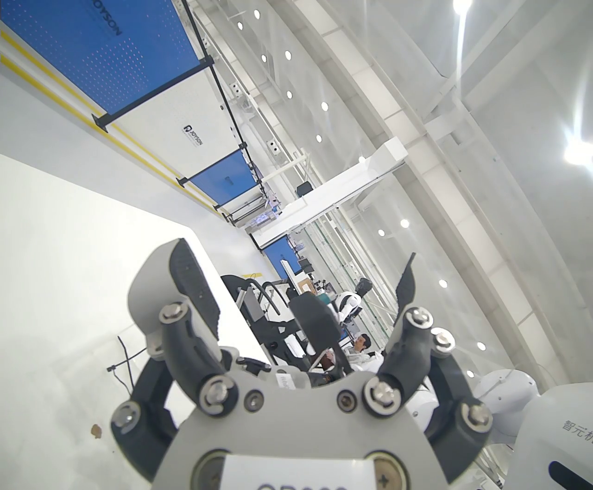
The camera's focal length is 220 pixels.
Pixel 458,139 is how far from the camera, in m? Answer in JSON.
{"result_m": 3.67}
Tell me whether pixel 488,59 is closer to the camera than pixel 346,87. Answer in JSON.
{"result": true}
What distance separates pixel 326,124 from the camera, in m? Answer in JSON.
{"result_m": 5.28}
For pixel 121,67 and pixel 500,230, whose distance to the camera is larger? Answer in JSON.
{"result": "pixel 500,230"}
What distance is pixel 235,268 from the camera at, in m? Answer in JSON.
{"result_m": 3.35}
